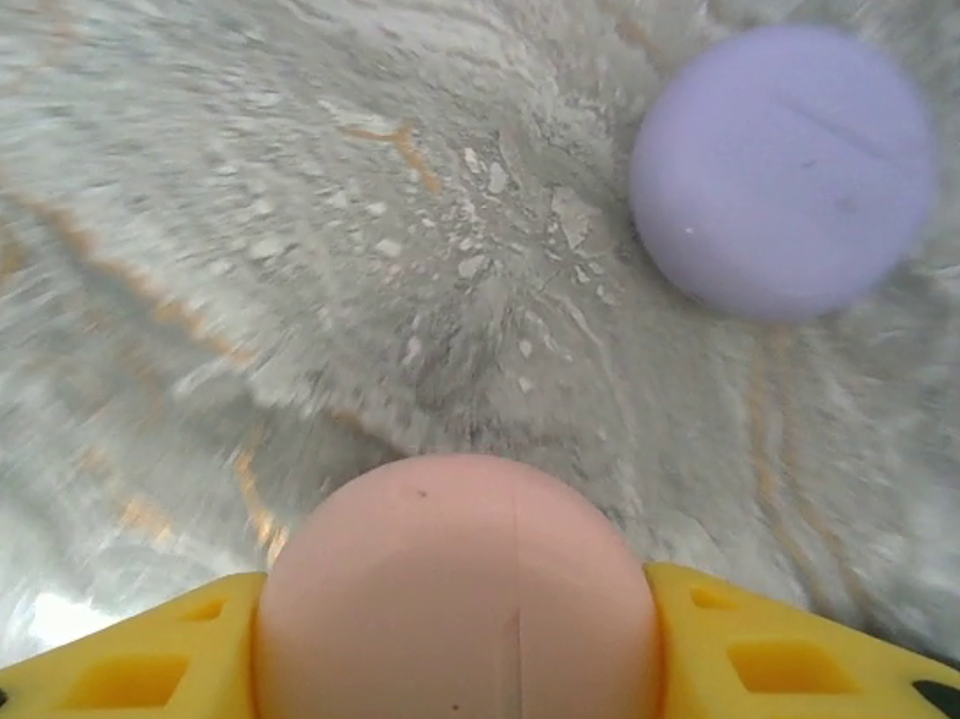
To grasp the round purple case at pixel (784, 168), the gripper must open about 0.049 m.
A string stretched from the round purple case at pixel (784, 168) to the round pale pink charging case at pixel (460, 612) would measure 0.087 m.
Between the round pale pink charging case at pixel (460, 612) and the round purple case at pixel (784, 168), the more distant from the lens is the round purple case.
